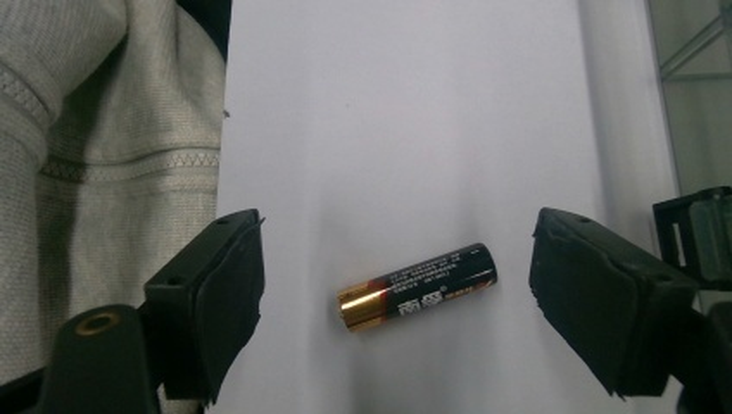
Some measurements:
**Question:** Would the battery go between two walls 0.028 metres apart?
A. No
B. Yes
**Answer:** B. Yes

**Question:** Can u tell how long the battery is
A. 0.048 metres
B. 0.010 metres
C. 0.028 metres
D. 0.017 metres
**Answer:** A. 0.048 metres

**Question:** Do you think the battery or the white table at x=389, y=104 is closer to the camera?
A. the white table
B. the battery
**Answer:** B. the battery

